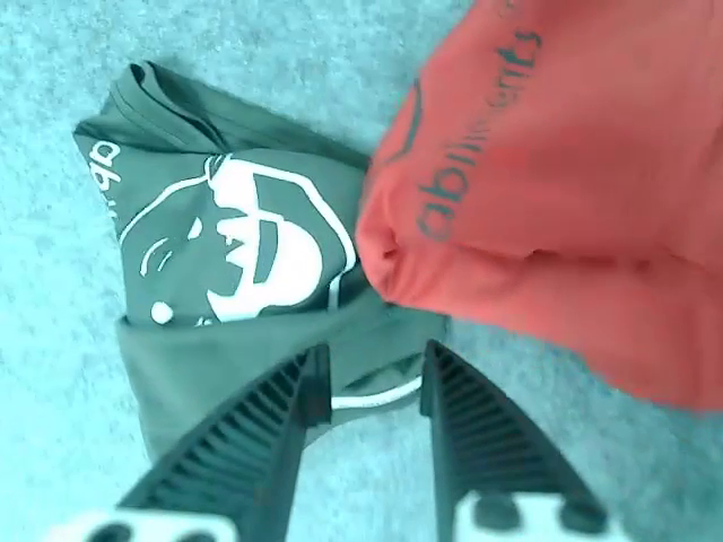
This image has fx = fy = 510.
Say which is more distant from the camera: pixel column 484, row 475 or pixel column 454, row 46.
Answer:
Pixel column 454, row 46
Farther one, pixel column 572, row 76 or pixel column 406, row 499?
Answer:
Pixel column 406, row 499
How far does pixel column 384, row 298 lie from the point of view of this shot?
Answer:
8.7 inches
